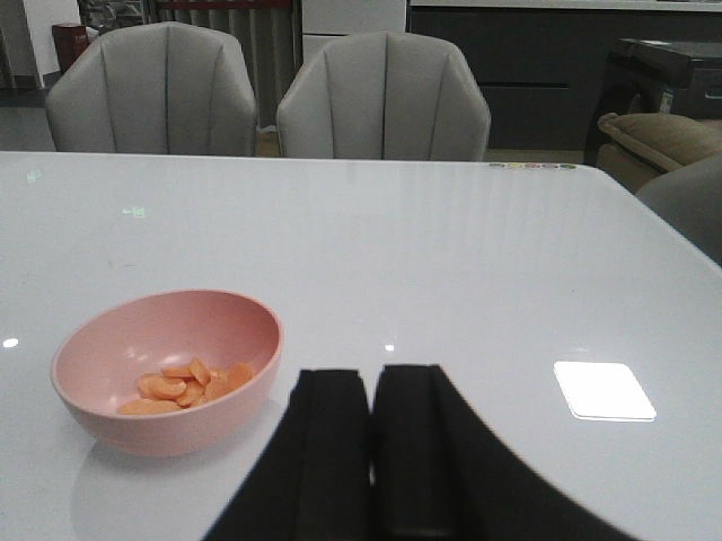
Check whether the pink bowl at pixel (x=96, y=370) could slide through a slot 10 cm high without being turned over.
yes
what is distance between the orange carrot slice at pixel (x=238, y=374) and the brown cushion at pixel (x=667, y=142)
132.6 cm
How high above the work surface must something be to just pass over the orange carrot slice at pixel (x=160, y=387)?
1.5 cm
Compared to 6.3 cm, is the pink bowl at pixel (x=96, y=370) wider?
yes
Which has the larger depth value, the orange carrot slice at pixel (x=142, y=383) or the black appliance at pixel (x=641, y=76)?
the black appliance
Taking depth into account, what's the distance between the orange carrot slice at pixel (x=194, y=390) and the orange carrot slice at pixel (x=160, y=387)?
2.2 cm
